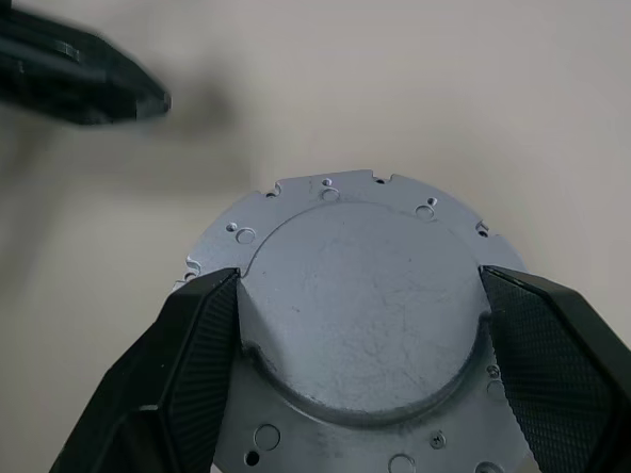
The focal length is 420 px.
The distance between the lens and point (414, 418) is 8.3 centimeters.
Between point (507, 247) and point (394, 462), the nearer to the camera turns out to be point (394, 462).
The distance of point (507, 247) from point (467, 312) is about 2.3 centimeters.
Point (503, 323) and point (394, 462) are 3.5 centimeters apart.
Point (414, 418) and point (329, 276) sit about 3.4 centimeters from each other.
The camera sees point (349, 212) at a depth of 10.5 centimeters.
